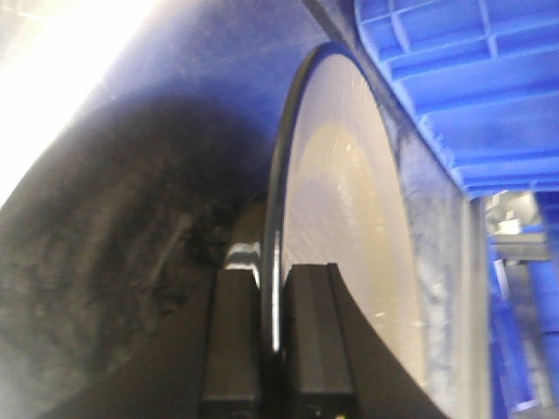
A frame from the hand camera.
The distance between the lens and the surface at x=74, y=319 is 0.150 meters.
From where the picture was taken, the surface at x=448, y=226 is about 0.546 meters away.
Behind the surface at x=21, y=271, at a greater camera distance, sits the surface at x=380, y=89, by 0.233 meters.
Measured in 3D, the distance from the surface at x=21, y=271 to the surface at x=380, y=89 is 0.311 meters.
The direct distance between the surface at x=284, y=348 and the surface at x=447, y=54 works out to 0.304 meters.
